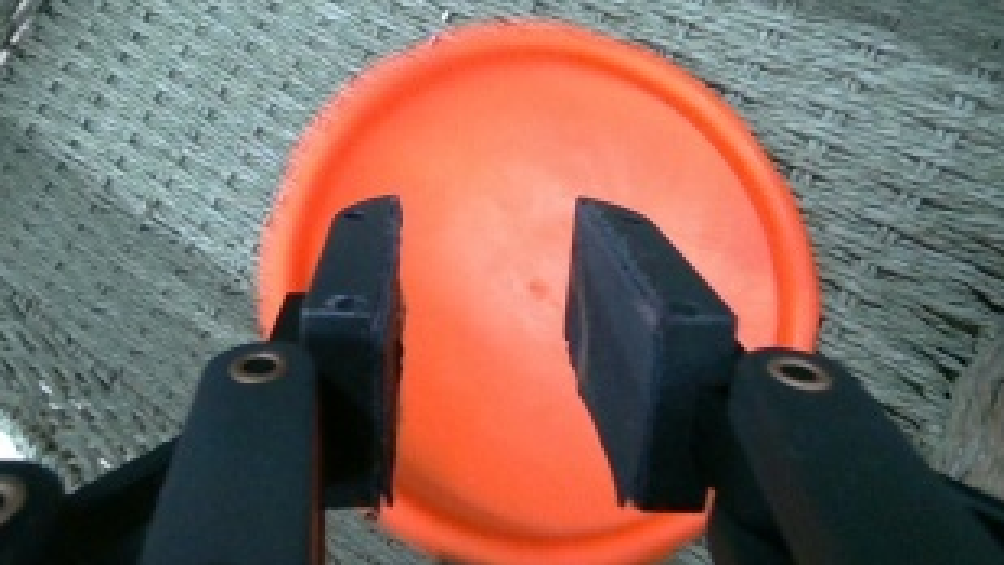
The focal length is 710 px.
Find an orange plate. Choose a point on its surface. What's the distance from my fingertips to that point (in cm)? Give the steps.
Where the fingertips would meet: pixel (470, 255), depth ≈ 11.2 cm
Orange plate: pixel (527, 115), depth ≈ 21.3 cm
Forward = object depth - fingertip depth = 21.3 - 11.2 = 10.1 cm
Right of the fingertips ≈ 2.6 cm
Down from the fingertips ≈ -3.5 cm
Straight-line distance = √(forward² + right² + down²) = √(10.1² + 2.6² + (-3.5)²) = 11.0 cm
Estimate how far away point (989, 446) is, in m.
0.153
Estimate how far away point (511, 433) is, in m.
0.200
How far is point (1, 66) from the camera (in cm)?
32.6
